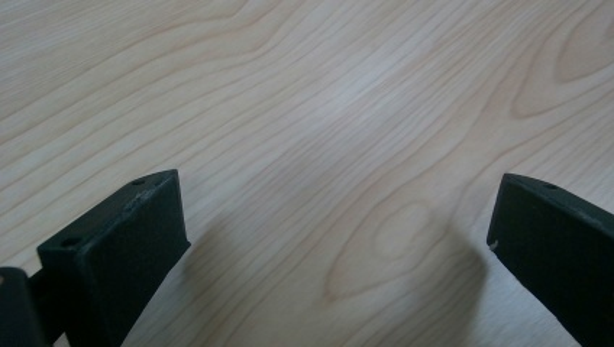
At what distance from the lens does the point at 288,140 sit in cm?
11.6

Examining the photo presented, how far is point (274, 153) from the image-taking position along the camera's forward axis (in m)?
0.11

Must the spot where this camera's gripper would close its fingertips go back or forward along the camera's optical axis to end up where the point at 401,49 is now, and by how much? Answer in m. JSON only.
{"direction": "forward", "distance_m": 0.022}

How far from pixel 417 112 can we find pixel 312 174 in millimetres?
49

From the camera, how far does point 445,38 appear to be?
5.39 inches

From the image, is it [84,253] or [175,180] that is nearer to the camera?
[84,253]

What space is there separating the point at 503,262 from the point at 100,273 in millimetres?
98

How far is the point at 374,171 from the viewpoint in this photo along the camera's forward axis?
111mm

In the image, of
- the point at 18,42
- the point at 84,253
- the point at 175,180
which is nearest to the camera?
the point at 84,253

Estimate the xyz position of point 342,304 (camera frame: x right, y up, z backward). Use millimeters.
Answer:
(11, -39, -93)

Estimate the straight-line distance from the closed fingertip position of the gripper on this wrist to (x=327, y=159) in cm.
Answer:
1.2

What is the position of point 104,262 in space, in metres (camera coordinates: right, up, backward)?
(-0.037, -0.017, -0.058)

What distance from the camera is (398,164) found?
0.11 metres

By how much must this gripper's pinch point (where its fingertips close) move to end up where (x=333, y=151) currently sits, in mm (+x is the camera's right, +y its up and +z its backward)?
(0, 15, -2)

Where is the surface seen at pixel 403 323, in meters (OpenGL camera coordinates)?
(0.029, -0.044, -0.091)

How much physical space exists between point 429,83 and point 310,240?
80mm

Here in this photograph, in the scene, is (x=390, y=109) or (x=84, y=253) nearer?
(x=84, y=253)

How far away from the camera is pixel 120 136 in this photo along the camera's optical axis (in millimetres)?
117

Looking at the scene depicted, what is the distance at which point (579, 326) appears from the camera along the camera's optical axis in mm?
64

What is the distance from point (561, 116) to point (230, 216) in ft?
0.42

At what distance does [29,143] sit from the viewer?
11.6cm

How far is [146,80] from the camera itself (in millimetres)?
128

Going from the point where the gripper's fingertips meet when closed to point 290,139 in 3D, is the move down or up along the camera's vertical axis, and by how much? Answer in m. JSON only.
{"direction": "up", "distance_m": 0.019}

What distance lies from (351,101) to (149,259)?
0.09 m

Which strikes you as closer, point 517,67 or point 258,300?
point 258,300

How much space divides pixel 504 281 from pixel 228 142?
0.336ft

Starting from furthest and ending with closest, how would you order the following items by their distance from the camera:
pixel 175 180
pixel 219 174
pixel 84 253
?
pixel 219 174
pixel 175 180
pixel 84 253
